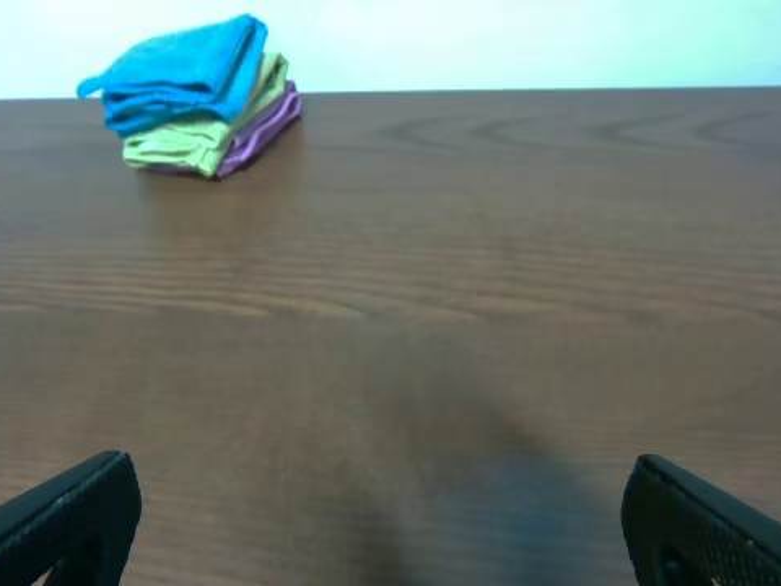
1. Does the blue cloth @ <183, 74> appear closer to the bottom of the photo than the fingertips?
No
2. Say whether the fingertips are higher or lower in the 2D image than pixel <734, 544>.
Higher
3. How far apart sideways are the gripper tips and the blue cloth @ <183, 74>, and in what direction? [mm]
Left 154 millimetres
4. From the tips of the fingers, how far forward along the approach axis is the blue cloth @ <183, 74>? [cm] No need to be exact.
38 centimetres
